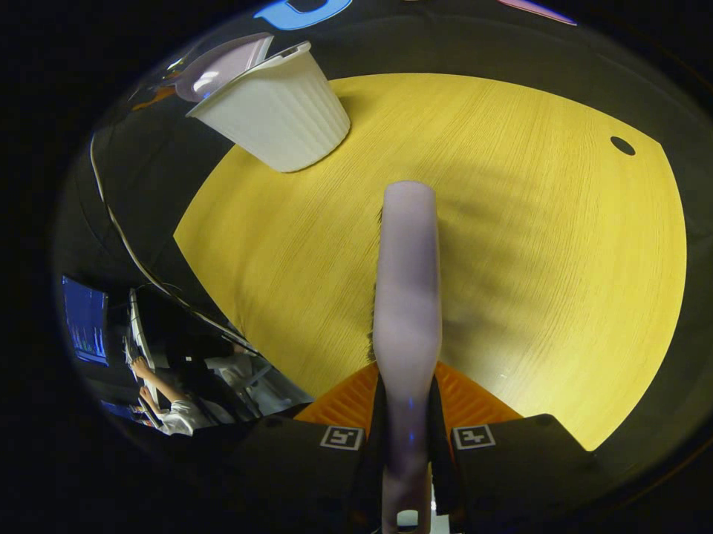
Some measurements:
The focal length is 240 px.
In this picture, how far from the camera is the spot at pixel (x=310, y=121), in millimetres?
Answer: 229 millimetres
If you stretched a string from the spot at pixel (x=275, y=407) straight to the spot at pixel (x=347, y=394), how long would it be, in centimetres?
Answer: 131.3 centimetres
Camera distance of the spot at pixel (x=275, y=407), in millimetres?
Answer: 1038 millimetres
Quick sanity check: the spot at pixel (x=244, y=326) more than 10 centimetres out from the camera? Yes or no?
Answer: Yes
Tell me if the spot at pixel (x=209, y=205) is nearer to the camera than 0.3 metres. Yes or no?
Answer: No
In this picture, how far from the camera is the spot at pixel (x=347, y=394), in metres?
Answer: 0.101 metres
